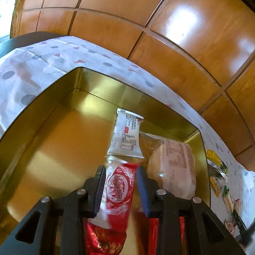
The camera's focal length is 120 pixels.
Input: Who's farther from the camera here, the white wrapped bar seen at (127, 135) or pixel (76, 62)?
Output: Pixel (76, 62).
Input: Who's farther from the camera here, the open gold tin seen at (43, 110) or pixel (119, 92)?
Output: Pixel (119, 92).
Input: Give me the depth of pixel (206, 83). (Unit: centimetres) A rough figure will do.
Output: 38 cm.
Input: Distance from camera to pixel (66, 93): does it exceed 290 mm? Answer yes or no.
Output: No.
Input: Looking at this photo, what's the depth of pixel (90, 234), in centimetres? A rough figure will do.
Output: 8 cm.
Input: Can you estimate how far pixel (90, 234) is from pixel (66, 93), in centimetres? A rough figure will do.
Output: 21 cm.
